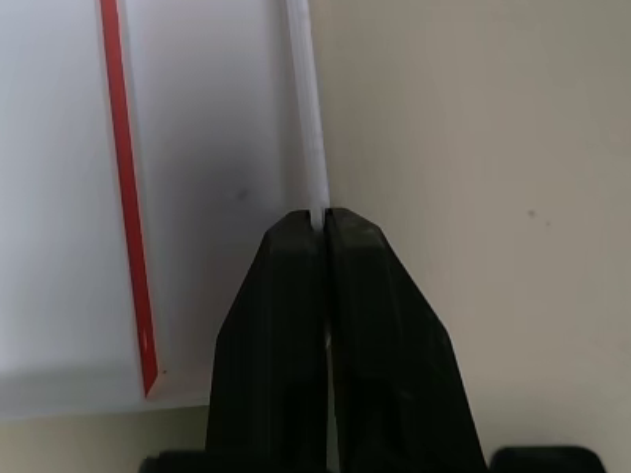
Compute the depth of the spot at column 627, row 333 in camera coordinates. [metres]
0.129 m.

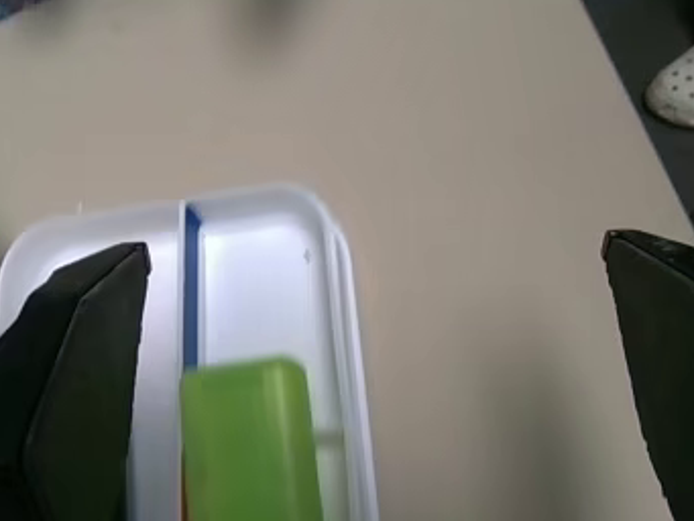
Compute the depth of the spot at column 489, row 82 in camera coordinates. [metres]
0.220 m.

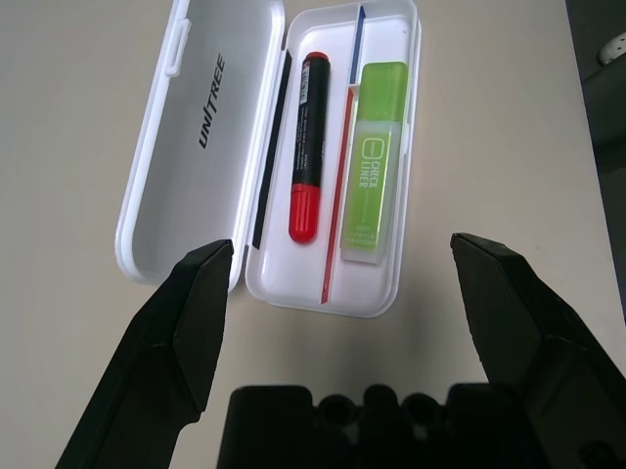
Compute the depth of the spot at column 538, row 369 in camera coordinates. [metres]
0.076 m.

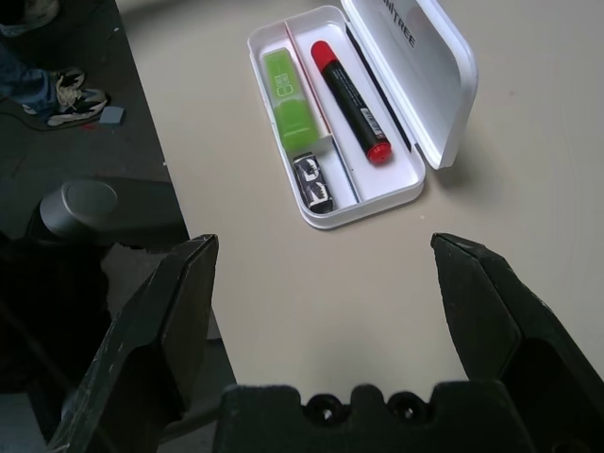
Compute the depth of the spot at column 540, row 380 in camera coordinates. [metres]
0.075 m.

